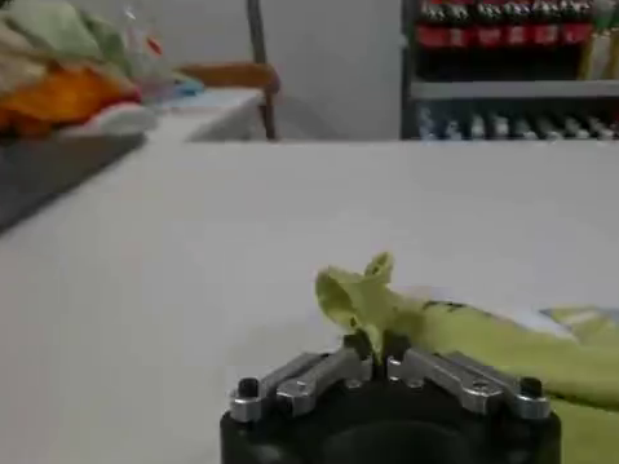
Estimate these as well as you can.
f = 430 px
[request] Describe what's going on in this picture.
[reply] A robot gripper is holding a piece of yellow-green cloth over a white table. Behind it, more colorful fabric is heaped at the left. Bottles are lined up on shelves at the upper right.
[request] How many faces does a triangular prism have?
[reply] A triangular prism has five faces.
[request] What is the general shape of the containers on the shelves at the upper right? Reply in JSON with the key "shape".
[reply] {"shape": "bottle-shaped"}
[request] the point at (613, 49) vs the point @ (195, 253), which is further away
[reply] point at (613, 49)
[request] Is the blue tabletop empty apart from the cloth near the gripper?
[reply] The tabletop is white, not blue.
